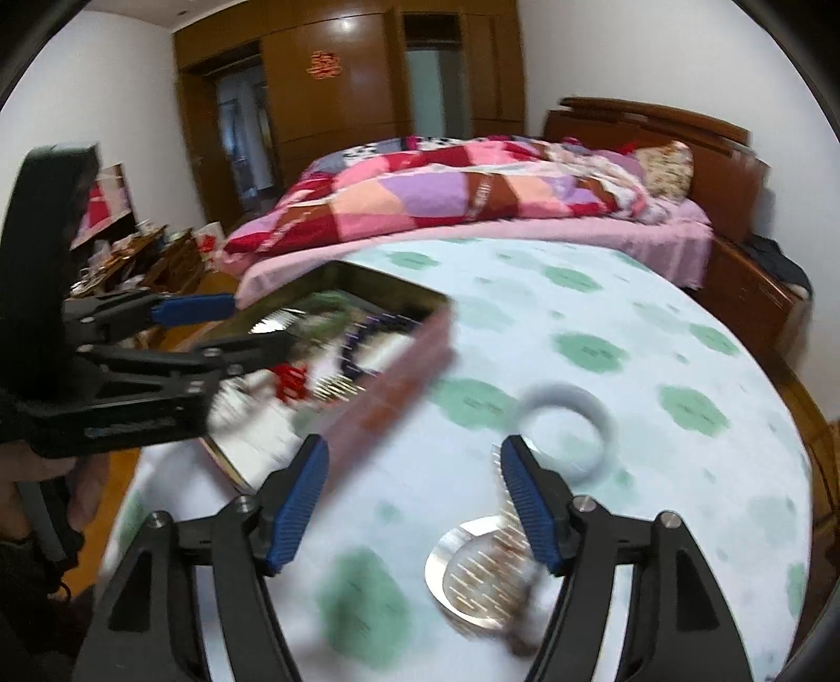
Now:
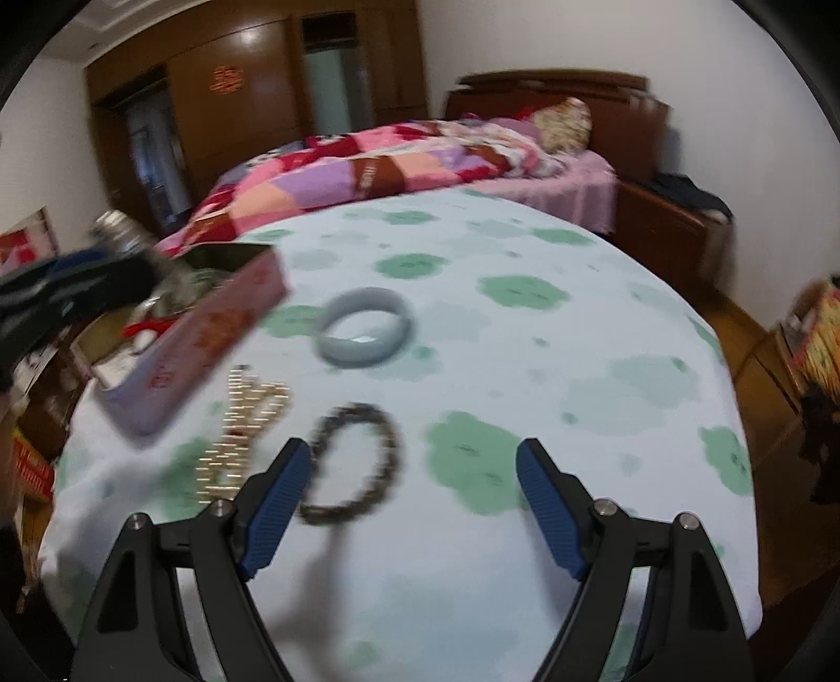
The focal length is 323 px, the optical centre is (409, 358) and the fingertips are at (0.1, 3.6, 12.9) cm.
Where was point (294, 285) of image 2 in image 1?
[465, 348]
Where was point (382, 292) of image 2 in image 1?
[581, 393]
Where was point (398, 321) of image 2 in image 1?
[596, 432]
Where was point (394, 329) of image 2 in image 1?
[593, 443]
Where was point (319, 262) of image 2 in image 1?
[485, 317]
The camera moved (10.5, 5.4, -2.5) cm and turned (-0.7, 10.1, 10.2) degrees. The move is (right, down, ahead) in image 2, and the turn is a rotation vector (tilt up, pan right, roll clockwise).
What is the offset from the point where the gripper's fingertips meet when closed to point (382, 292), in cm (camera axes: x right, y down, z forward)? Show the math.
Same point in image 1: (581, 393)
Lens distortion: too large to triangulate
Depth ≈ 24.2 cm
Right of the camera = (x − centre x) × depth / focal length = (382 − 409) × 24.2 / 323 = -2.0 cm
Down from the camera = (y − centre y) × depth / focal length = (292 − 358) × 24.2 / 323 = -4.9 cm
From the fingertips = (right, down, depth) − fingertips = (-2.0, -4.9, 24.2) − (0.1, 3.6, 12.9) = (-2.1, -8.5, 11.3) cm
Would closing now pinch that exact spot? no
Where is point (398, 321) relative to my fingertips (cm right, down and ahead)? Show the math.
Same point in image 1: (596, 432)
Lens distortion: too large to triangulate
Depth ≈ 21.0 cm
Right of the camera = (x − centre x) × depth / focal length = (398 − 409) × 21.0 / 323 = -0.7 cm
Down from the camera = (y − centre y) × depth / focal length = (321 − 358) × 21.0 / 323 = -2.4 cm
From the fingertips = (right, down, depth) − fingertips = (-0.7, -2.4, 21.0) − (0.1, 3.6, 12.9) = (-0.8, -6.0, 8.1) cm
Would closing now pinch that exact spot? no
